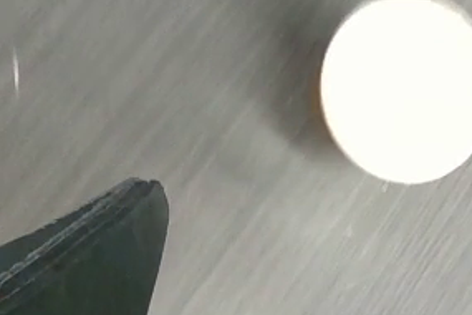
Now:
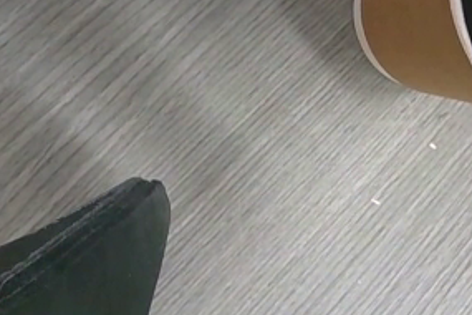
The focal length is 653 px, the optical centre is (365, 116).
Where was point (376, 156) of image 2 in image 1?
[345, 200]
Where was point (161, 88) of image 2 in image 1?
[194, 183]
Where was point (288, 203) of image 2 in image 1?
[289, 241]
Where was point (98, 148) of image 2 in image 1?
hidden
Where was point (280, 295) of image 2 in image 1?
[293, 302]
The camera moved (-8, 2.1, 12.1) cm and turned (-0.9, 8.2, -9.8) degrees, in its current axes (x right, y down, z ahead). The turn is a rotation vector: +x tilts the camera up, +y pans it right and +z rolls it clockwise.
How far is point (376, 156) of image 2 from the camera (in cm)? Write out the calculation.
Match in image 1: (345, 200)
Lens distortion: small
With the camera's turn undone = (345, 200) rotated by (0.9, -8.2, 9.8) degrees = (238, 178)
Parallax in x = 238 − 376 = -138 px
Pixels from centre = 238 − 365 = -127 px
Depth = (focal length × move right − pixels from centre × move ahead) ÷ parallax = (653 × (-8) − (-127) × 12.1) ÷ (-138) = (-5224 − (-1536.7)) ÷ (-138) = -3687.3 ÷ (-138) = 26.7 cm
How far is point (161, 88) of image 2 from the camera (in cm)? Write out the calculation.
Match in image 1: (194, 183)
Lens distortion: small
With the camera's turn undone = (194, 183) rotated by (0.9, -8.2, 9.8) degrees = (82, 136)
Parallax in x = 82 − 161 = -79 px
Pixels from centre = 82 − 365 = -283 px
Depth = (focal length × move right − pixels from centre × move ahead) ÷ parallax = (653 × (-8) − (-283) × 12.1) ÷ (-79) = (-5224 − (-3424.3)) ÷ (-79) = -1799.7 ÷ (-79) = 22.8 cm
